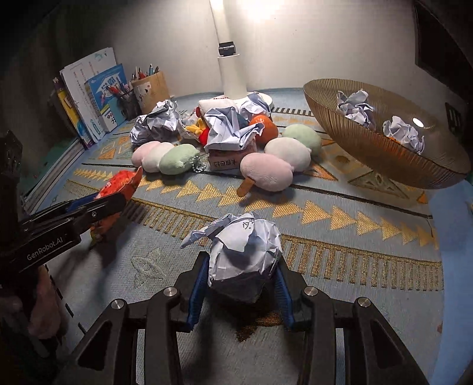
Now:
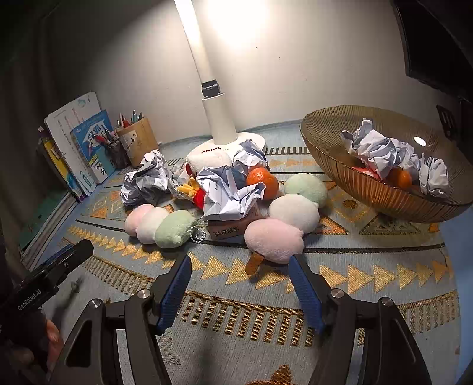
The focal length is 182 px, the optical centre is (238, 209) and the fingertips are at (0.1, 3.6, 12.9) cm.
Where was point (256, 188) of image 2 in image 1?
[256, 126]
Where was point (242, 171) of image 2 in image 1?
[246, 118]
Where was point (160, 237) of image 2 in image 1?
[164, 163]
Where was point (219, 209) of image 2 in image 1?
[221, 140]
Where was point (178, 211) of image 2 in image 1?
[183, 144]
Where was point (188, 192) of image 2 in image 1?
[195, 130]
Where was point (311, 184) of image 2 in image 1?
[307, 133]
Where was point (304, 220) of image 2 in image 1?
[296, 156]
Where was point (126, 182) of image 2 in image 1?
[138, 124]
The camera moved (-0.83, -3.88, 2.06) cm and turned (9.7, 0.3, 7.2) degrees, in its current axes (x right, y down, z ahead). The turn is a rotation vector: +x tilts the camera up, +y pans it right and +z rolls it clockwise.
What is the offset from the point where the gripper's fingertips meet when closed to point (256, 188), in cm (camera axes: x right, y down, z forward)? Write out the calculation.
Match in image 1: (256, 126)
Lens distortion: too large to triangulate
Depth ≈ 17.5 cm
Right of the camera = (x - centre x) · depth / focal length = (256 - 238) · 17.5 / 182 = 1.7 cm
Down from the camera = (y - centre y) · depth / focal length = (188 - 209) · 17.5 / 182 = -2.0 cm
From the fingertips = (right, down, depth) - fingertips = (1.7, -2.0, 17.5) - (0.1, 3.6, 12.9) = (1.6, -5.6, 4.6) cm
Between the fingers? no
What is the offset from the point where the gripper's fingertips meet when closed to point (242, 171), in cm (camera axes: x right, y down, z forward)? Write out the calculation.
Match in image 1: (246, 118)
Lens distortion: too large to triangulate
Depth ≈ 23.2 cm
Right of the camera ≈ 0.5 cm
Down from the camera ≈ -5.0 cm
From the fingertips = (right, down, depth) - fingertips = (0.5, -5.0, 23.2) - (0.1, 3.6, 12.9) = (0.4, -8.6, 10.3) cm
Between the fingers? no
